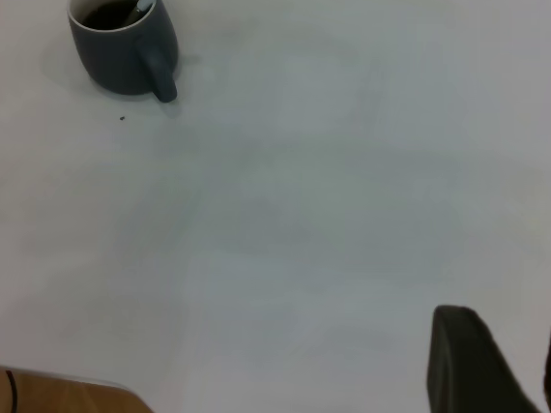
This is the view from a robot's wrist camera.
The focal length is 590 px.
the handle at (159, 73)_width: 2.4 cm
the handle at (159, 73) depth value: 54.9 cm
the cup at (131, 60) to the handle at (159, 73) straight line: 2.7 cm
